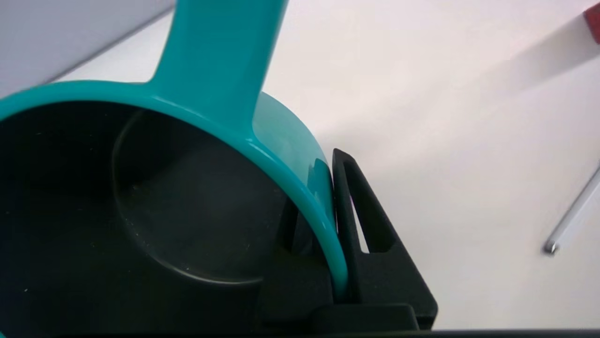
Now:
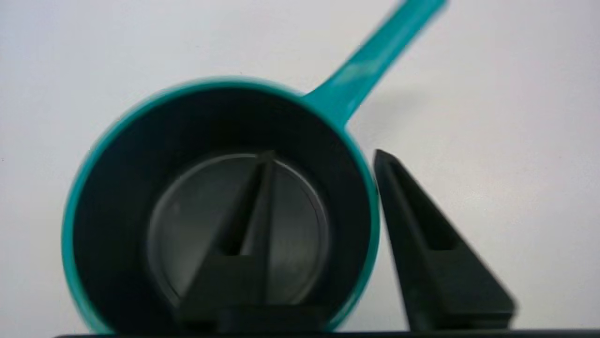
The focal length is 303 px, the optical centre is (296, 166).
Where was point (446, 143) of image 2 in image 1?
[363, 143]
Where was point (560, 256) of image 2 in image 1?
[451, 198]
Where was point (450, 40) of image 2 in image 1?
[348, 59]
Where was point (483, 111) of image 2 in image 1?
[383, 110]
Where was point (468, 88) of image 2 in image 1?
[369, 95]
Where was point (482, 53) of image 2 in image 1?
[373, 63]
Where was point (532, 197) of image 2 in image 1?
[428, 164]
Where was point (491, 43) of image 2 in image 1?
[379, 51]
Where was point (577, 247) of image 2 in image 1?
[461, 188]
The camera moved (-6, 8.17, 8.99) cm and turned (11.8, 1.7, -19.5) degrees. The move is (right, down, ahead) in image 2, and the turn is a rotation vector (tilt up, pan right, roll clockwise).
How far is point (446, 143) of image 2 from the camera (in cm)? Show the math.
Match in image 1: (363, 143)
Lens distortion: small
With the camera's turn undone = (363, 143) rotated by (-11.8, -1.7, 19.5) degrees = (348, 227)
Parallax in x = 348 - 446 = -98 px
Pixels from centre = 348 - 296 = 52 px
Depth = (focal length × move right - pixels from centre × move ahead) / parallax = (303 × (-6) - 52 × 8.99) / (-98) = (-1818 - 467.48) / (-98) = -2285.48 / (-98) = 23.3 cm
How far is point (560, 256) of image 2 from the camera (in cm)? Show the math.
Match in image 1: (451, 198)
Lens distortion: small
With the camera's turn undone = (451, 198) rotated by (-11.8, -1.7, 19.5) degrees = (418, 313)
Parallax in x = 418 - 560 = -142 px
Pixels from centre = 418 - 296 = 122 px
Depth = (focal length × move right - pixels from centre × move ahead) / parallax = (303 × (-6) - 122 × 8.99) / (-142) = (-1818 - 1096.78) / (-142) = -2914.78 / (-142) = 20.5 cm
